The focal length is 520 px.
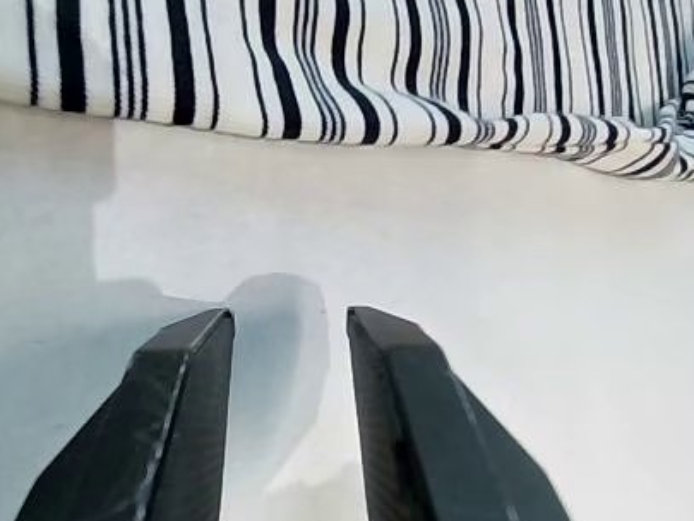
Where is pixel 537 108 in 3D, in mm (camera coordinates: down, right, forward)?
(-47, 59, 174)

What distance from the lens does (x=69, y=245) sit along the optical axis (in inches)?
3.87

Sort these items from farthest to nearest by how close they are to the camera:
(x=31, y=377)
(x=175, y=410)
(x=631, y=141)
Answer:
(x=631, y=141), (x=31, y=377), (x=175, y=410)

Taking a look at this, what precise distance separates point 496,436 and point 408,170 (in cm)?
9.6

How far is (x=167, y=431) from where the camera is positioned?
0.061m

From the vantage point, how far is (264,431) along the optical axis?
0.376ft

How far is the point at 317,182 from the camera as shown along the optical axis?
0.431ft

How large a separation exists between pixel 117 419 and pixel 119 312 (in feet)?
0.143

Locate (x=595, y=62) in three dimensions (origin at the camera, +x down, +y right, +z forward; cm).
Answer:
(-6.7, 8.4, 19.1)

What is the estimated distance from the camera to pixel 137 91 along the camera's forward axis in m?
0.105

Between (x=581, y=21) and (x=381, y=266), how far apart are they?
0.119m

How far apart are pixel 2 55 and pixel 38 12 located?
0.011 m

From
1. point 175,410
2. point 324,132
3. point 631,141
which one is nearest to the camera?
point 175,410

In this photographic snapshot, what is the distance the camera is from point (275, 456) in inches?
4.52

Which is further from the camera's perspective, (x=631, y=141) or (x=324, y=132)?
(x=631, y=141)

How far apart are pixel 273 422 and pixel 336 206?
5.5 cm

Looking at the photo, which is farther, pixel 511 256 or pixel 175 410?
pixel 511 256

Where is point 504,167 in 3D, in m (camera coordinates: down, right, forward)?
(-0.029, 0.049, 0.170)

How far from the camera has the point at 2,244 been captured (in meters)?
0.092

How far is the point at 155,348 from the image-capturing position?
0.245 ft

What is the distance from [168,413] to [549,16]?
0.579 ft

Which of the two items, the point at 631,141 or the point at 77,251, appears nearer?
the point at 77,251

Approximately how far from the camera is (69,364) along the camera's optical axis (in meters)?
0.095
